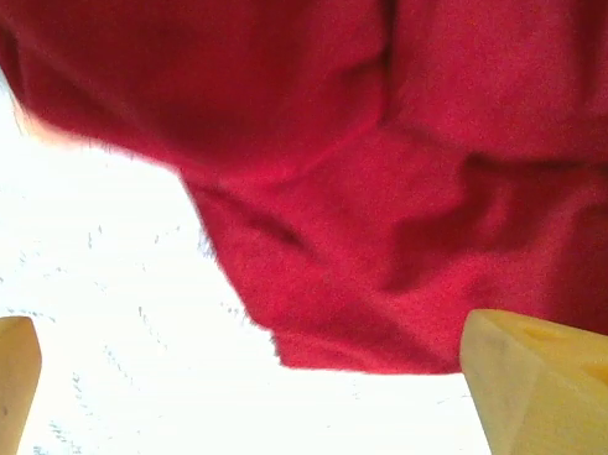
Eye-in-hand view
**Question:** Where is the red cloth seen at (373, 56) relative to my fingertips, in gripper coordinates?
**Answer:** 0.053 m to the right, then 0.022 m up, then 0.132 m forward

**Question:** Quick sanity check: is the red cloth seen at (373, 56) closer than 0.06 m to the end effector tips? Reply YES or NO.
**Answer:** NO

